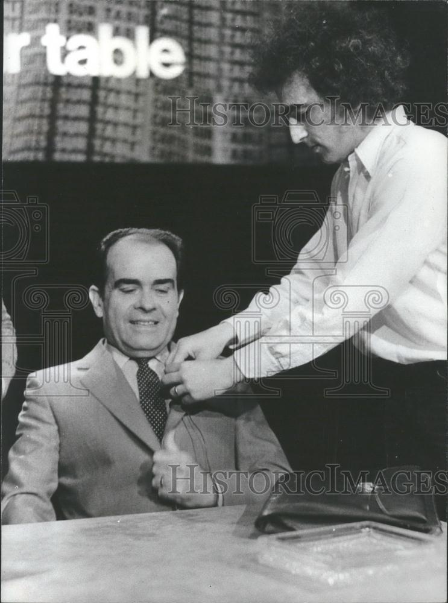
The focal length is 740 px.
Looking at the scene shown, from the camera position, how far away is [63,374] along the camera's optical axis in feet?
8.09

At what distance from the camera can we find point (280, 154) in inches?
101

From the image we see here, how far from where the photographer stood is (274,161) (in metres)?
2.55

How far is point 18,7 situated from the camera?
2.46 meters

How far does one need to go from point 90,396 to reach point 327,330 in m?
0.83

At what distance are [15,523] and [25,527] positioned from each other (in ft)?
0.12

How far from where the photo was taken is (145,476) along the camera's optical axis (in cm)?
244

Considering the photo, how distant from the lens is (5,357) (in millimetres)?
2459

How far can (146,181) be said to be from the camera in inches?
97.8

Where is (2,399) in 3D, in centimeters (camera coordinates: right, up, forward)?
(-73, -32, 245)

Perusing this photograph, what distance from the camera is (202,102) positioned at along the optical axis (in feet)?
8.23

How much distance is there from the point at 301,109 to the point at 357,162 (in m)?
0.27

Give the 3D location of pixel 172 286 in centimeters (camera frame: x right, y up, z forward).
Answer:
(-17, 5, 250)

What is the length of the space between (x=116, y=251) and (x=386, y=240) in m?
0.91

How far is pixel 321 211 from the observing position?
2.58 meters

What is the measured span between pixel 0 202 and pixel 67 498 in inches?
39.5

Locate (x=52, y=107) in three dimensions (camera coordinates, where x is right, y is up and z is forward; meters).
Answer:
(-0.57, 0.64, 2.46)

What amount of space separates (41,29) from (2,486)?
1.52 metres
